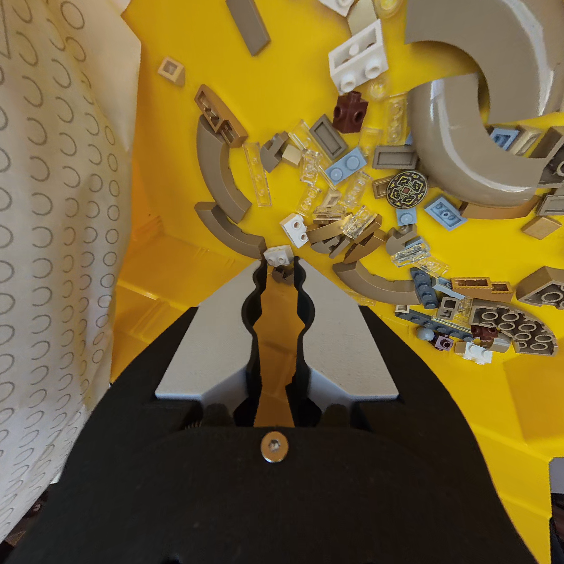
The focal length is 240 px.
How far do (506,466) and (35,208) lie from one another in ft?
0.75

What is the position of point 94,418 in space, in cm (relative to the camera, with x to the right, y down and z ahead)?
(-4.7, 3.4, 5.9)

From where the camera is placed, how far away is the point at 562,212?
88 mm

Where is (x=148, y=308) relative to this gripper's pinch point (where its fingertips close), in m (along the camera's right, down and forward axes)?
(-0.083, 0.031, -0.004)

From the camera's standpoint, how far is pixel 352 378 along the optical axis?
6.8 cm

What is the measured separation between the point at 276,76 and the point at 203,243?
0.11 meters

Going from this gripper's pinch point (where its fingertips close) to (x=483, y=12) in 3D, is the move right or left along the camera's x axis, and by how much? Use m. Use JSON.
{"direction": "right", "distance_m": 0.051}

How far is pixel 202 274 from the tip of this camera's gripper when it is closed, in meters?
0.06

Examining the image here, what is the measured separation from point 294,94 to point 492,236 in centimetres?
10.4

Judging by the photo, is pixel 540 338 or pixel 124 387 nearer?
pixel 124 387

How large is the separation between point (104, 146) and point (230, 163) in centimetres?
5.6

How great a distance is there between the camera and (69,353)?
0.281 ft

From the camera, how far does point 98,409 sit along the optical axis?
0.06m

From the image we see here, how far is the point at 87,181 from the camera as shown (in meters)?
0.08

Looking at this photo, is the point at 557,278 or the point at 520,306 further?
the point at 520,306

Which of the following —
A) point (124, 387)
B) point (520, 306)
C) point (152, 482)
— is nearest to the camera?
point (152, 482)

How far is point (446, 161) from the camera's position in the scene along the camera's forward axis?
0.259 ft

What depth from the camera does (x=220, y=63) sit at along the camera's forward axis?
94 mm

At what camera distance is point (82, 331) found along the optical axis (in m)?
0.09

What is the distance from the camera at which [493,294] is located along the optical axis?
0.383 ft

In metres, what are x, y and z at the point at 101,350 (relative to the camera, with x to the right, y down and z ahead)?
(-0.079, 0.030, 0.104)

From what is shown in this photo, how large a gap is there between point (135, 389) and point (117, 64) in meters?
0.12

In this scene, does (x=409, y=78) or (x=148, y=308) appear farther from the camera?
(x=148, y=308)

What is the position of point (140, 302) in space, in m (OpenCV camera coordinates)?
(-0.090, 0.013, 0.150)

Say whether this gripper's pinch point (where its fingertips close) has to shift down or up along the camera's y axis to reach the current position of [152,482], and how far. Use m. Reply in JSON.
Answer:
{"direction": "down", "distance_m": 0.053}

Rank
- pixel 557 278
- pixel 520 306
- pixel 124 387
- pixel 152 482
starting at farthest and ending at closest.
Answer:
pixel 520 306 → pixel 557 278 → pixel 124 387 → pixel 152 482
